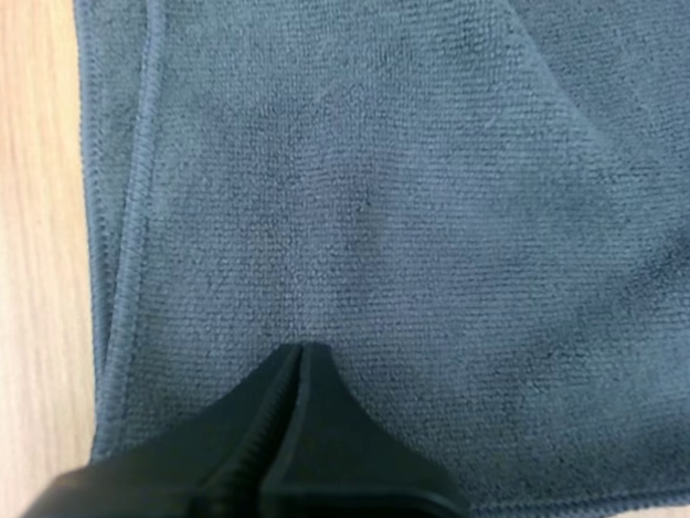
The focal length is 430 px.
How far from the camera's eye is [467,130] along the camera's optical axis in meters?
0.14

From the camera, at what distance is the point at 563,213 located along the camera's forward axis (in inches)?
5.43

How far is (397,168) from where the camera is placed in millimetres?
135

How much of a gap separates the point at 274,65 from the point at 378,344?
0.303 feet

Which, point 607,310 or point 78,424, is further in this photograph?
point 607,310

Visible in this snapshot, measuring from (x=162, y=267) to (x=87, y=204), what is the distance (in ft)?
0.09

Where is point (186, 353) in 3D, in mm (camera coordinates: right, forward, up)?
(-45, 122, -27)

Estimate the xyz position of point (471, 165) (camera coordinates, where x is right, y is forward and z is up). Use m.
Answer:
(0.041, 0.137, 0.030)

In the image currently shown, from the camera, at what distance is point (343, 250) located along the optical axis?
131 millimetres

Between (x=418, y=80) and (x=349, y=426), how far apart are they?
0.11 meters

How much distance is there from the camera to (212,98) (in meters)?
0.13

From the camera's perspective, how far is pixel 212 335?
124 mm

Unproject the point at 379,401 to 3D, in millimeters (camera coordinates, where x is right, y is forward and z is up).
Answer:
(10, 126, -42)

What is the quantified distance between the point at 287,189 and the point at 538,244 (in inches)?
3.21

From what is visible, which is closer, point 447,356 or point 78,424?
point 78,424

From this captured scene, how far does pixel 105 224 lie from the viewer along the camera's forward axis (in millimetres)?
119

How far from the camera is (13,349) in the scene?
0.361ft

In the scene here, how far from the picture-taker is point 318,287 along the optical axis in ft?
0.43

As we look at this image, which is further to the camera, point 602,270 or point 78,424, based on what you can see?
point 602,270

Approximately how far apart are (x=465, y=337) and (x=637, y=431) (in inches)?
2.41

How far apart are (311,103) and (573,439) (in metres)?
0.13
